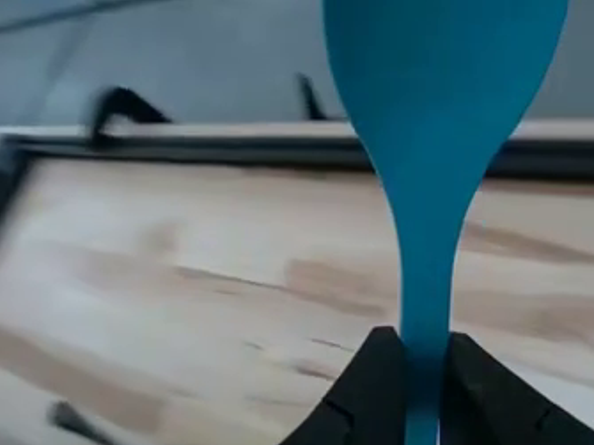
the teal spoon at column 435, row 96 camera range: 8.8 centimetres.
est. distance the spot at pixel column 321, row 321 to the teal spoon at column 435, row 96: 30.6 centimetres.
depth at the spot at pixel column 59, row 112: 297.0 centimetres.
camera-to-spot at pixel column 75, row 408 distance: 48.1 centimetres.
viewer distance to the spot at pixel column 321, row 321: 38.2 centimetres.
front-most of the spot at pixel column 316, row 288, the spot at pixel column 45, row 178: The spot at pixel column 316, row 288.
